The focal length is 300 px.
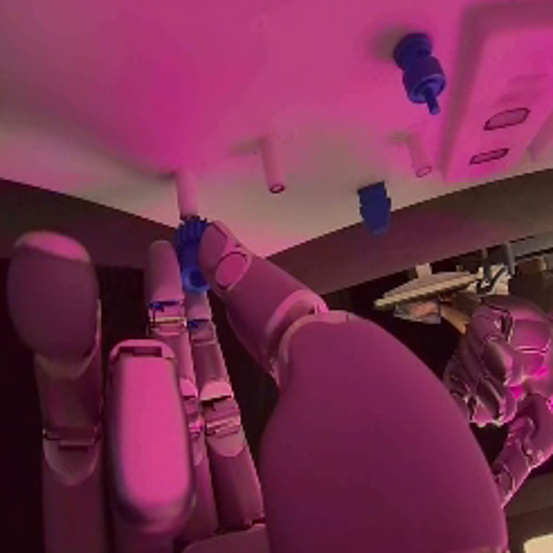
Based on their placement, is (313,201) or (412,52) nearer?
(412,52)

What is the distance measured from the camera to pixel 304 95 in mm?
109

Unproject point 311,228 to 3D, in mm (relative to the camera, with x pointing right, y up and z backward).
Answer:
(28, 32, -247)

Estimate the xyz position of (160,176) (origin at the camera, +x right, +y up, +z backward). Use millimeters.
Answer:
(-52, 38, -133)

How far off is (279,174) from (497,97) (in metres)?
0.098

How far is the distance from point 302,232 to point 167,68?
0.179 meters

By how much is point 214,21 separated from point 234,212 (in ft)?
0.391

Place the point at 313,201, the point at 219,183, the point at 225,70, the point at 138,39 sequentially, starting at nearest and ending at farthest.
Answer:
1. the point at 138,39
2. the point at 225,70
3. the point at 219,183
4. the point at 313,201

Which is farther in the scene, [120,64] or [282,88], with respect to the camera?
[282,88]

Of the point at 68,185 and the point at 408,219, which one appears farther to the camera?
the point at 408,219

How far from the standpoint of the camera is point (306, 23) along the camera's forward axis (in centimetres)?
8.0

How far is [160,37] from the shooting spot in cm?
7.2

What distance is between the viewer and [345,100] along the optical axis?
11.4 cm

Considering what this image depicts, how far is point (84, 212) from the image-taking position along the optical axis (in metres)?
0.147

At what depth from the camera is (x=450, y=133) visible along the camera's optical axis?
13.9cm

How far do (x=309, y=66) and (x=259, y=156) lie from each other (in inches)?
1.94

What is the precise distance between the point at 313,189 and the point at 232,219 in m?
0.054

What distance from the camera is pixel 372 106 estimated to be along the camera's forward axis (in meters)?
0.120

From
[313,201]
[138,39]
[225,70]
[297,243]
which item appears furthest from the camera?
[297,243]

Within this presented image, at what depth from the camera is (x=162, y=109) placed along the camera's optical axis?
0.096 metres

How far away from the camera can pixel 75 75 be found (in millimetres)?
70

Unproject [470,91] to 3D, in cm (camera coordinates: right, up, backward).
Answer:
(7.6, 6.3, -10.2)

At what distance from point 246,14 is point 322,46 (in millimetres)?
27
